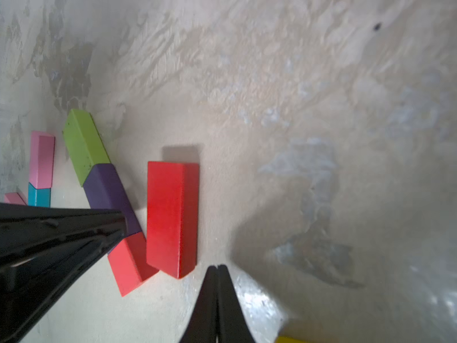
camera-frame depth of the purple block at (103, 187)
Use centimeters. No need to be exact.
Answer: 15 cm
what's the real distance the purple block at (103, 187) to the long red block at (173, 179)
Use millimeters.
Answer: 74 mm
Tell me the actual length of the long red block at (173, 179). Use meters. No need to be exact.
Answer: 0.06 m
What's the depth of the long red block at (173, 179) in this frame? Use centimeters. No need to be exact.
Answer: 11 cm
